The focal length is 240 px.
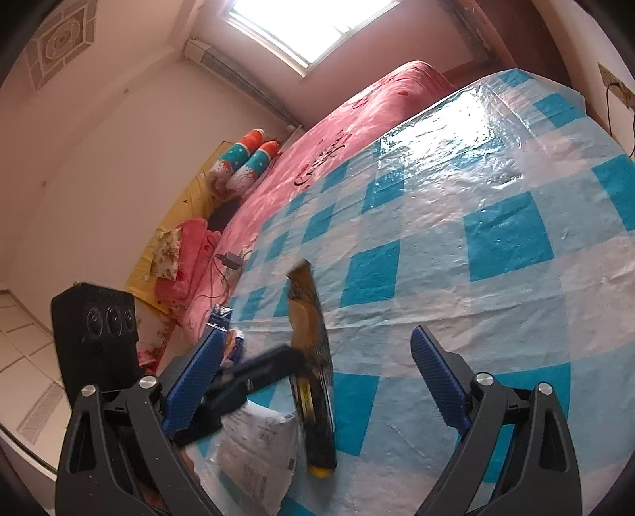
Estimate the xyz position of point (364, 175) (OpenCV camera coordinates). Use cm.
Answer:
(6.2, -12.0, 31.9)

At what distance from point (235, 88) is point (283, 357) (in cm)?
352.6

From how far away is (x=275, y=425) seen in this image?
0.495 ft

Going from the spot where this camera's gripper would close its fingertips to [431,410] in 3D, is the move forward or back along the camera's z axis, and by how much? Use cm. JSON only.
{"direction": "back", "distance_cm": 2.5}

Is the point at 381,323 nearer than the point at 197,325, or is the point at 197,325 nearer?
the point at 381,323

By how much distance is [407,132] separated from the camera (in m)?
0.293

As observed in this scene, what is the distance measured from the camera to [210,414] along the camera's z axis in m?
0.094

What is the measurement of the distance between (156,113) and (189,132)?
0.530m

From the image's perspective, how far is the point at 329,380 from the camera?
14.2 cm

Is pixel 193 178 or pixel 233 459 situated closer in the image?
pixel 233 459

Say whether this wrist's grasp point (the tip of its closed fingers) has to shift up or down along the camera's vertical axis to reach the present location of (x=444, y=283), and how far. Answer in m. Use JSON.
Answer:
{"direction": "up", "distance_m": 0.023}

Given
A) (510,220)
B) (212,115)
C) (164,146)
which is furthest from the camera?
(212,115)

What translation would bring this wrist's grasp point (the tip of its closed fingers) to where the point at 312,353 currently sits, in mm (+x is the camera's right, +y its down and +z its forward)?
(-6, 20, 16)

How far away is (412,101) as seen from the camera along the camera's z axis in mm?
737

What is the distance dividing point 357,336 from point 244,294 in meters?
0.296

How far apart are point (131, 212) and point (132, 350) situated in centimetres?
247.2

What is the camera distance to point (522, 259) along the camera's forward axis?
10.5 cm

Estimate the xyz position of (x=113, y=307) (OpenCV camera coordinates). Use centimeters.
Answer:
(-14.6, 3.1, 12.5)

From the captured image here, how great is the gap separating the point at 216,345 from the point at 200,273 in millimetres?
1819

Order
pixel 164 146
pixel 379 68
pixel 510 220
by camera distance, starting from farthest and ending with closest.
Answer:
pixel 164 146, pixel 379 68, pixel 510 220

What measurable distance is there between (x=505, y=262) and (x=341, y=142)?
849mm

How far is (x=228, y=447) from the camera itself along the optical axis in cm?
17.2

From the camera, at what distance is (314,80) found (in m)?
2.179

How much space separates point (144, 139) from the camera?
1896 mm

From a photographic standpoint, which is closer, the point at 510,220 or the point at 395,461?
the point at 395,461

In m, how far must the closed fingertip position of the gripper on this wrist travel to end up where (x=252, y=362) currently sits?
0.050

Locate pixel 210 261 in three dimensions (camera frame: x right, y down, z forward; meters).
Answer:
(-0.840, -0.008, 1.759)
